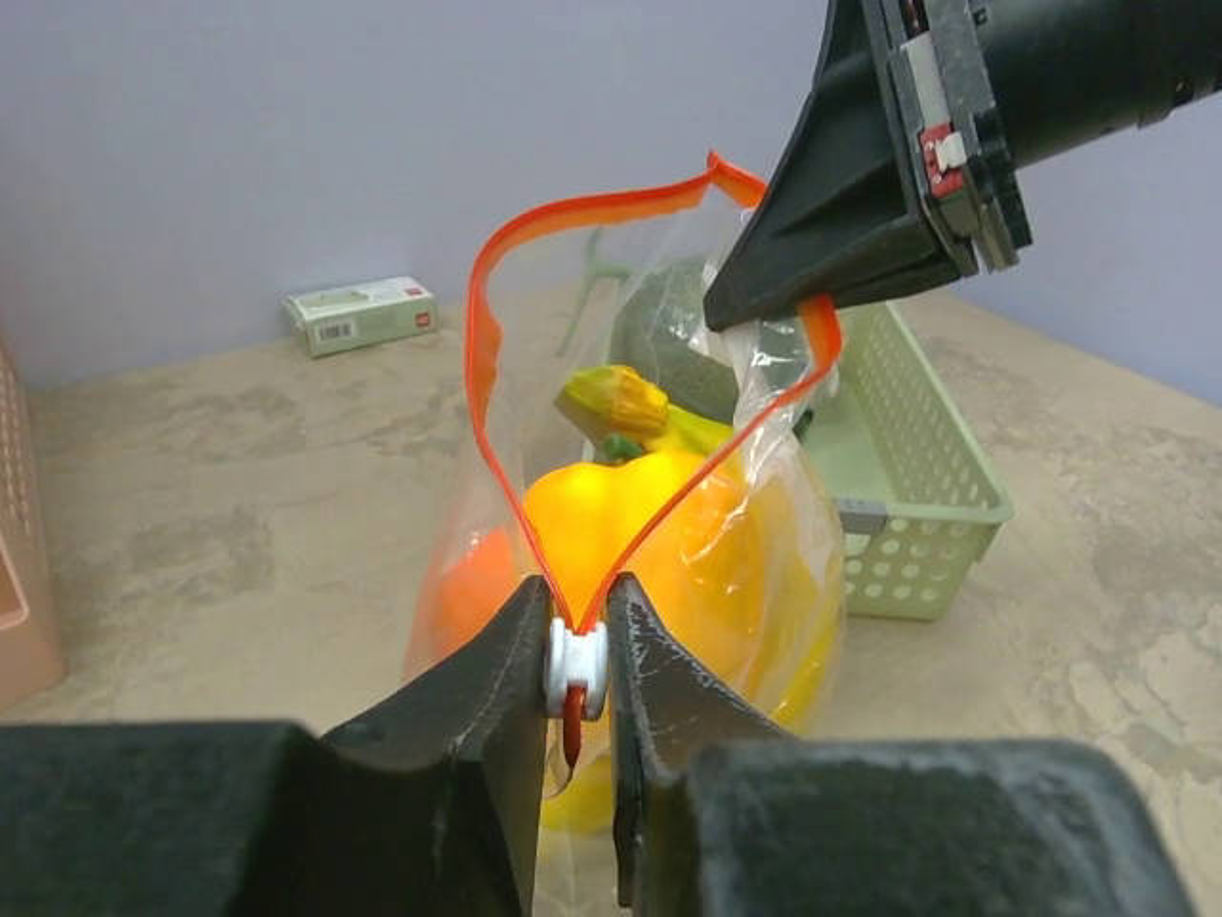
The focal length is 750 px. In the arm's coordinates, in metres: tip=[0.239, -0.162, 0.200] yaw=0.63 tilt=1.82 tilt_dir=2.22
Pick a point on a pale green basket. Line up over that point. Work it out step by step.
Pale green basket: at (936, 488)
Going straight down, the gripper lands: below the picture
Gap right in the picture ≈ 0.199 m
Gap up in the picture ≈ 0.237 m
Picture right, in the arm's axes = (cos(yaw), sin(yaw)) = (cos(0.63), sin(0.63)) = (0.808, 0.589)
Picture up, in the arm's axes = (-sin(yaw), cos(yaw)) = (-0.589, 0.808)
Move = gap right × picture right + gap up × picture up = 0.199 × (0.808, 0.589) + 0.237 × (-0.589, 0.808) = (0.021, 0.309) m
New position = tip + move = (0.239, -0.162) + (0.021, 0.309) = (0.260, 0.147) m
Distance to move = √(0.021² + 0.309²) = 0.310 m
Lined up to begin with (within 0.02 m)? 0.310 ≥ 0.02, so no
